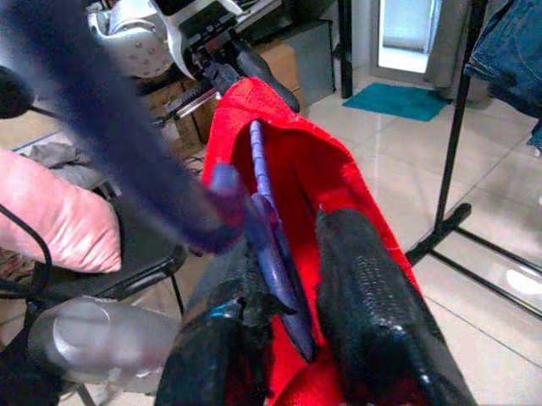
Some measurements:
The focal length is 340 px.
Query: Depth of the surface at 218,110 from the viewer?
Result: Approximately 0.152 m.
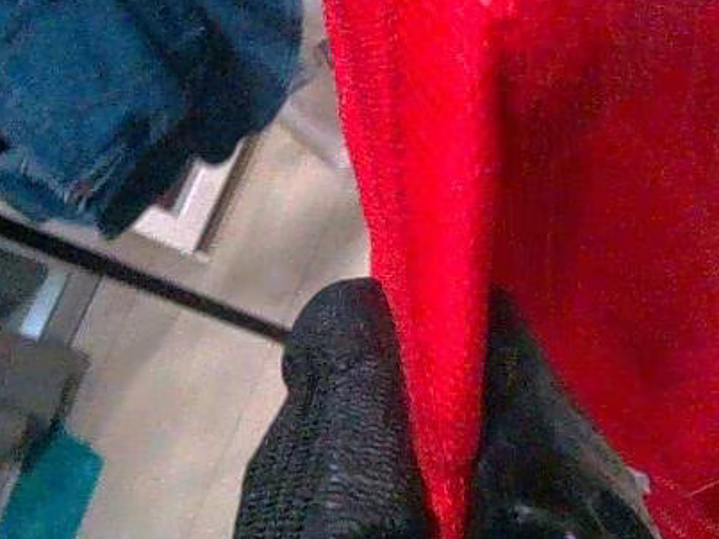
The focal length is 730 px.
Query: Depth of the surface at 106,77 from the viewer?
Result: Approximately 0.613 m.
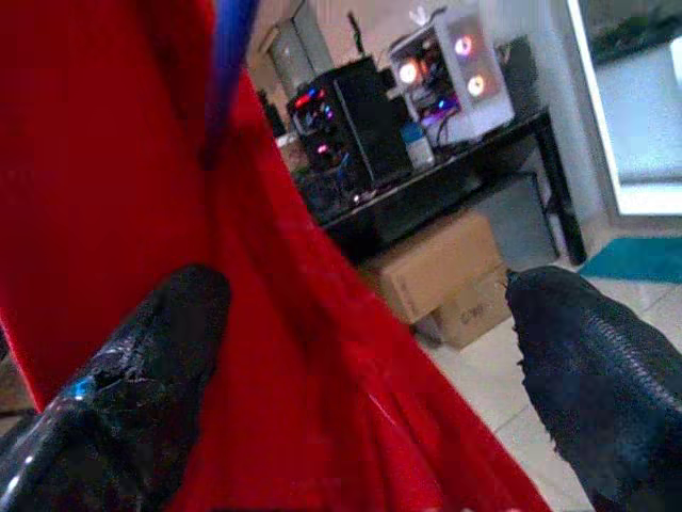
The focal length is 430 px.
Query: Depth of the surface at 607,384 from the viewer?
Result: Approximately 0.067 m.
